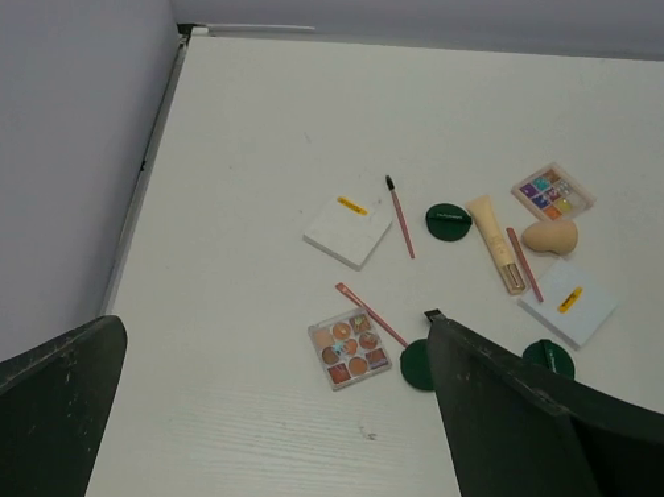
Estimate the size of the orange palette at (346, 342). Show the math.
Actual span ≈ 6.9 cm
Edge pixels: (336, 317), (361, 378)
Span in pixels = sqrt((361 - 336)^2 + (378 - 317)^2) = 66 px
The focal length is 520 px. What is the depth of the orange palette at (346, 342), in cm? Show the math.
Depth = focal length * actual span / span in pixels = 520 * 6.9 / 66 = 54.4 cm
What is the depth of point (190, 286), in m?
0.58
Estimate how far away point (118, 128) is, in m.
0.63
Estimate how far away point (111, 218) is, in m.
0.63
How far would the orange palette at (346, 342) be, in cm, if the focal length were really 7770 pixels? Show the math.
Depth = focal length * actual span / span in pixels = 7770 * 6.9 / 66 = 812.3 cm
